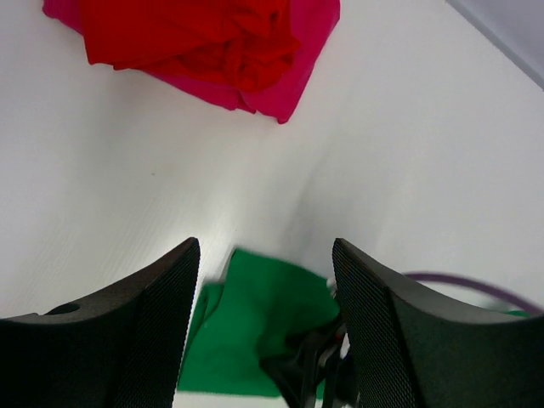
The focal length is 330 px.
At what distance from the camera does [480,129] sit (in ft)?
1.630

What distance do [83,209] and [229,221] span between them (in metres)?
0.153

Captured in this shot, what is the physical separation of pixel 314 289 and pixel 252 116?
0.224 meters

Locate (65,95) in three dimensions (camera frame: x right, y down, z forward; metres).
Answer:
(-0.209, -0.111, 0.334)

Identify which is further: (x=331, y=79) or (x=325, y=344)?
(x=331, y=79)

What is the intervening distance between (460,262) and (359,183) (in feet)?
0.686

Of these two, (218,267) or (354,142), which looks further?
(354,142)

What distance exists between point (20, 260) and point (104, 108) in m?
0.174

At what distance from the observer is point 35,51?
1.064 ft

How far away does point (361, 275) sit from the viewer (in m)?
0.109

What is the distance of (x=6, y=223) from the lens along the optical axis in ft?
1.060

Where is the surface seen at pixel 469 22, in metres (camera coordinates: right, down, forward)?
(0.291, -0.271, 0.488)

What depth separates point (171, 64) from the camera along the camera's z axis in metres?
0.321

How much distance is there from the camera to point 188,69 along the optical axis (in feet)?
1.056

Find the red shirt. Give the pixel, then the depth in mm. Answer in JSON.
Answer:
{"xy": [196, 35], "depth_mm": 291}

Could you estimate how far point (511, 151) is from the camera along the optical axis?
1.699 ft

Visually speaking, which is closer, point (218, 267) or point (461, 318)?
point (461, 318)

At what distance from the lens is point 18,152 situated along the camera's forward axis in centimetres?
32.4
